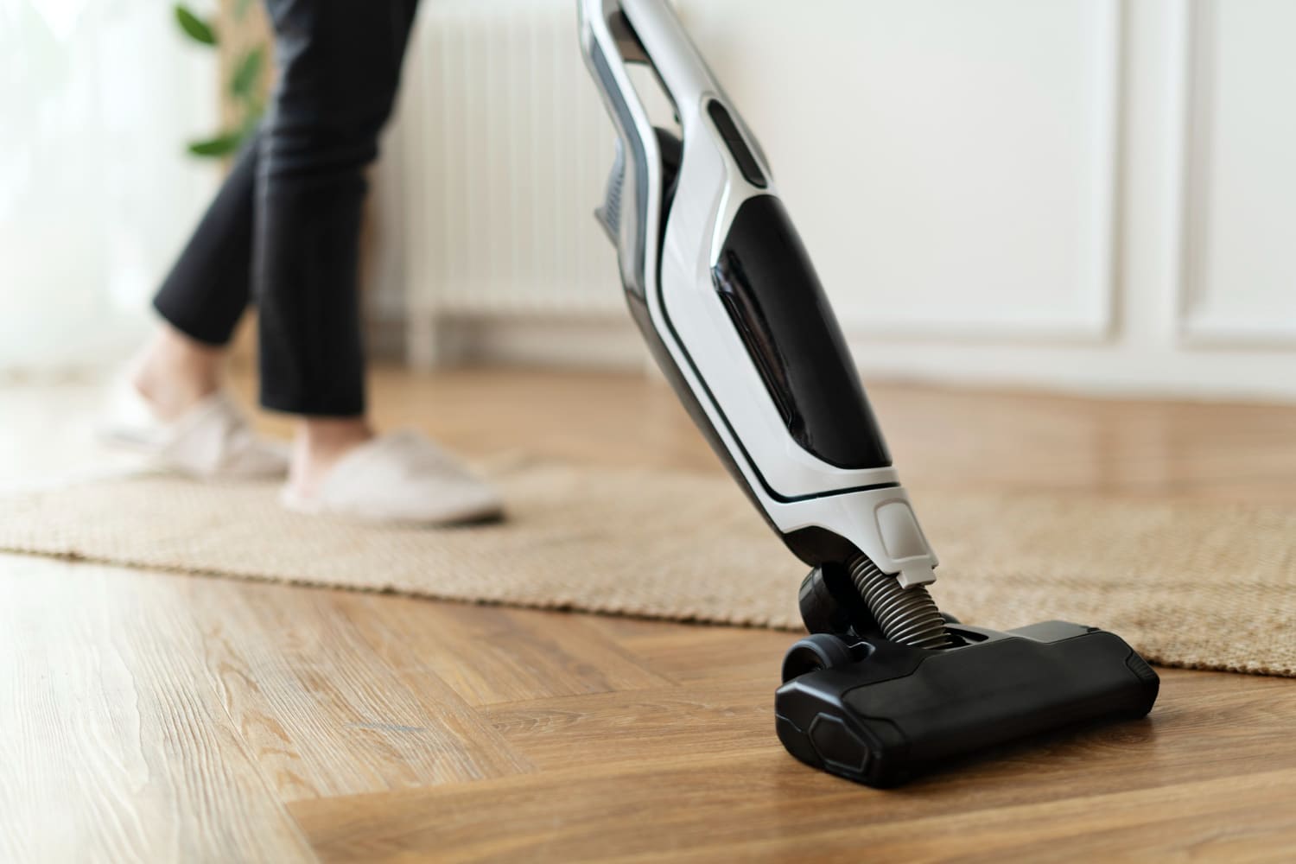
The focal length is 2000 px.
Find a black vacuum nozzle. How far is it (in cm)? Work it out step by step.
Position in the image: (950, 695)
Edge pixels: (777, 719), (1155, 672)
Size in the image = √((1155 − 777)² + (719 − 672)²) = 381 px
Real size ≈ 24.0 cm
Depth = focal length × real size / size in the image = 2000 × 24.0 / 381 = 126.0 cm
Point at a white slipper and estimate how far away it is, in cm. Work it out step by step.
Position in the image: (399, 486)
Edge pixels: (285, 486), (498, 493)
Size in the image = √((498 − 285)² + (493 − 486)²) = 213 px
Real size ≈ 21.6 cm
Depth = focal length × real size / size in the image = 2000 × 21.6 / 213 = 202.8 cm
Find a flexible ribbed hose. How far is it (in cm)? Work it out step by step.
Position in the image: (898, 606)
Edge pixels: (848, 561), (945, 646)
Size in the image = √((945 − 848)² + (646 − 561)²) = 129 px
Real size ≈ 8.4 cm
Depth = focal length × real size / size in the image = 2000 × 8.4 / 129 = 130.2 cm
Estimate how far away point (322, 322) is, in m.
2.006
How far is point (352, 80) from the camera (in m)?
1.966
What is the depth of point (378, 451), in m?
2.043
